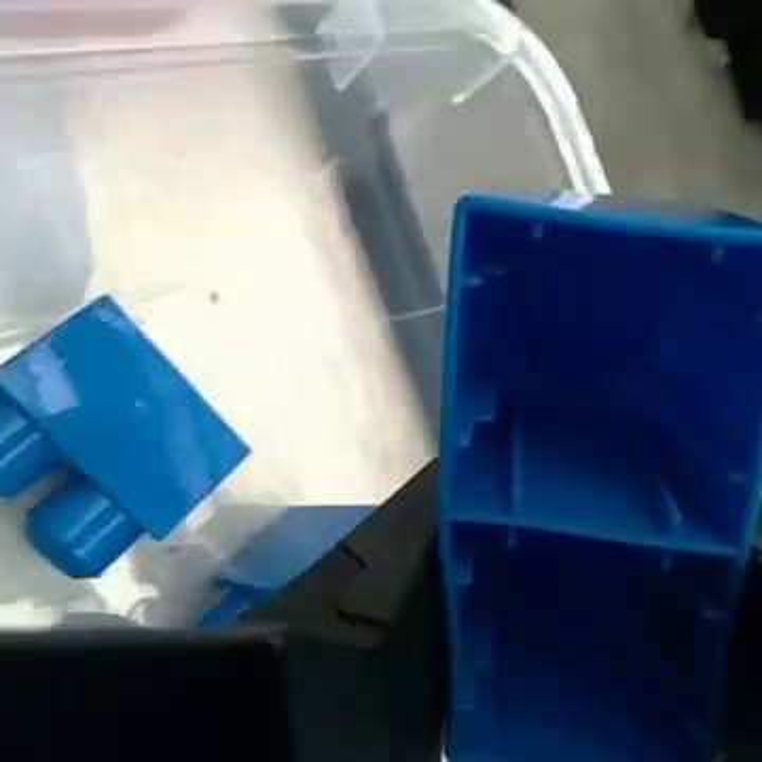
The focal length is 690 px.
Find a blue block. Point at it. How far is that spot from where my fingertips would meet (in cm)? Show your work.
Where the fingertips would meet: at (552, 500), depth ≈ 10.9 cm
Blue block: at (89, 413), depth ≈ 19.8 cm
Ahead = object depth - fingertip depth = 19.8 - 10.9 = 8.9 cm
Right of the fingertips ≈ -12.5 cm
Down from the fingertips ≈ -1.0 cm
Distance = sqrt(ahead^2 + right^2 + down^2) = sqrt(8.9^2 + (-12.5)^2 + (-1.0)^2) = 15.4 cm
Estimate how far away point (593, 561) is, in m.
0.073
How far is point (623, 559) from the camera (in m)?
0.072
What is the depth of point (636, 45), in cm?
184.9
